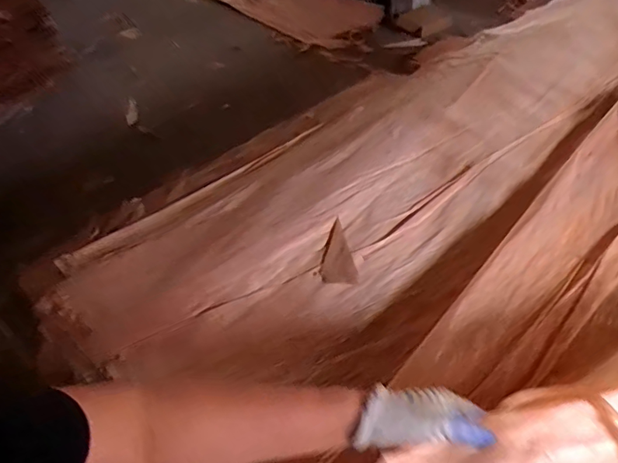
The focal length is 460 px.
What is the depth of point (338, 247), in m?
0.878
